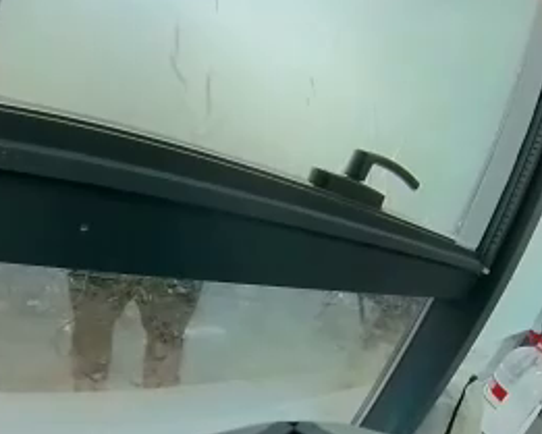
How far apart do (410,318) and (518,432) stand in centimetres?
110.5

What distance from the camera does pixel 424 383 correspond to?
2.101 ft

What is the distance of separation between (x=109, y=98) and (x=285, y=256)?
0.219m

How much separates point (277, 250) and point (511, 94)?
62.6 cm

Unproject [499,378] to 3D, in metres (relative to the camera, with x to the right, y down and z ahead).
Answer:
(1.079, 0.733, 1.130)

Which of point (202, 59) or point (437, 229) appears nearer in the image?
point (202, 59)

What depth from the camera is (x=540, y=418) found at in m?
1.791

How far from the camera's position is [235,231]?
0.912ft

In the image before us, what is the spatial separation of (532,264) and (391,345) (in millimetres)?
836

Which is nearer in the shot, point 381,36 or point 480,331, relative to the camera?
point 381,36

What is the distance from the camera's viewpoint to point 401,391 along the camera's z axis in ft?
2.224

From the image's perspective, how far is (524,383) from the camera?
103.2cm

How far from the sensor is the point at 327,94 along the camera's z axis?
348 mm

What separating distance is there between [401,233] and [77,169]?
14.81 inches

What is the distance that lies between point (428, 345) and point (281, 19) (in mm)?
715

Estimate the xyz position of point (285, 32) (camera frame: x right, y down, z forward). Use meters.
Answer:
(0.013, -0.189, 0.303)

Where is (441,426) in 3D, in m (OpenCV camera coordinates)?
(0.454, 0.547, 0.645)

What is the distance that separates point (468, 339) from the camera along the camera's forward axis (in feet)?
1.931

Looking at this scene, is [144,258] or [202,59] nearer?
[144,258]

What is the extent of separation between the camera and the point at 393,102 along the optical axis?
39.8 centimetres

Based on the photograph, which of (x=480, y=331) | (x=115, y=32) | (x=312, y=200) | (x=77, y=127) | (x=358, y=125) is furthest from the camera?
(x=480, y=331)

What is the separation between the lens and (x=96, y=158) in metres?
0.205

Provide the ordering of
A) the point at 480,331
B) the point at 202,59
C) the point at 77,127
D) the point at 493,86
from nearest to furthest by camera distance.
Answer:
1. the point at 77,127
2. the point at 202,59
3. the point at 493,86
4. the point at 480,331
